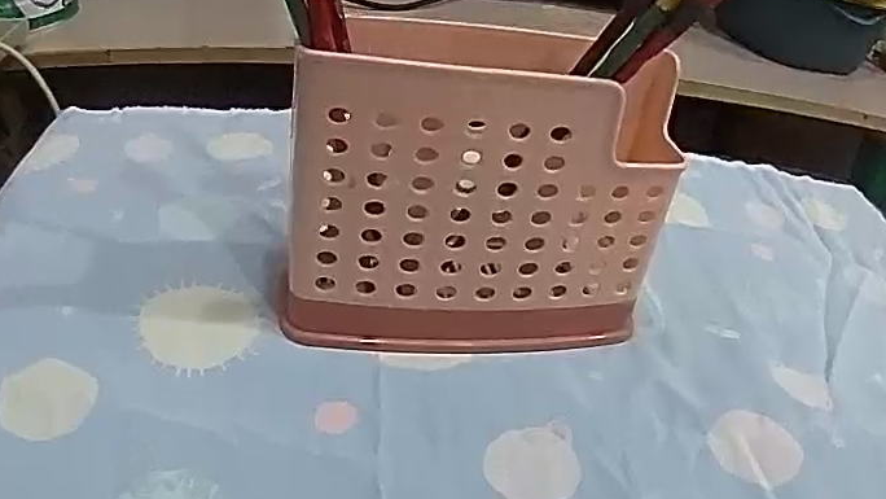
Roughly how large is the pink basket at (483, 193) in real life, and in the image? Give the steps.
Real size ~ 15.8 cm
Opposite edges: (475, 350), (495, 28)
Apparent size = sqrt((495 - 475)**2 + (350 - 28)**2) = 323 px
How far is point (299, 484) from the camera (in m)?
0.314
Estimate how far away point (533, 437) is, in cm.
35.2
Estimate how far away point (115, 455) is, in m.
0.308
